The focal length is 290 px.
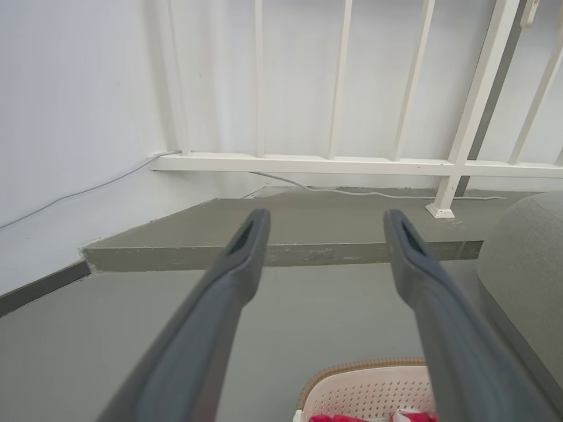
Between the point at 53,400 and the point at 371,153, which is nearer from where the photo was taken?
the point at 53,400

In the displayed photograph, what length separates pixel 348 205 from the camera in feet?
3.07

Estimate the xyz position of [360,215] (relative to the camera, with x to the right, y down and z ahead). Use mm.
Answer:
(250, 14, 886)

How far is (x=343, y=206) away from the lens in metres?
0.94

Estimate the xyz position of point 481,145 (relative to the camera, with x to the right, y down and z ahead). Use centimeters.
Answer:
(72.9, -24.1, 96.0)

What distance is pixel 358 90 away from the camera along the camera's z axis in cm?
92.5

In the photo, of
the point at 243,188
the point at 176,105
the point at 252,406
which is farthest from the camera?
the point at 243,188

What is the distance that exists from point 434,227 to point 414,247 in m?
0.86

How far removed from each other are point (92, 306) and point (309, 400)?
21.73 inches

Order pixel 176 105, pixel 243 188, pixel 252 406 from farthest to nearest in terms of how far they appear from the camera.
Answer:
pixel 243 188
pixel 176 105
pixel 252 406

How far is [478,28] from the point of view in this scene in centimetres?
78.4

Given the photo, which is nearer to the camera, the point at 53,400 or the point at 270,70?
the point at 53,400

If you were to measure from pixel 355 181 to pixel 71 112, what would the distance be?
0.83m

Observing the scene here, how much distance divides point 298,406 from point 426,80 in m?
0.97

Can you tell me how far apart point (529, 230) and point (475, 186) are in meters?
0.65

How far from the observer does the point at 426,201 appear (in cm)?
96.7

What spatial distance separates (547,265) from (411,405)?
33.3 cm

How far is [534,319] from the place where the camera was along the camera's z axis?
0.46 meters

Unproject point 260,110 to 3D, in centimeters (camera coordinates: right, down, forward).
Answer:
(-5.4, -25.6, 73.6)

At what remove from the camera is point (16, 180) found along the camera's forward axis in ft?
1.94

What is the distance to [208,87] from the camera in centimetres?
79.6

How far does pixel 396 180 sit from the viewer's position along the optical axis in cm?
105.2

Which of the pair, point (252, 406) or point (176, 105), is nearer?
point (252, 406)
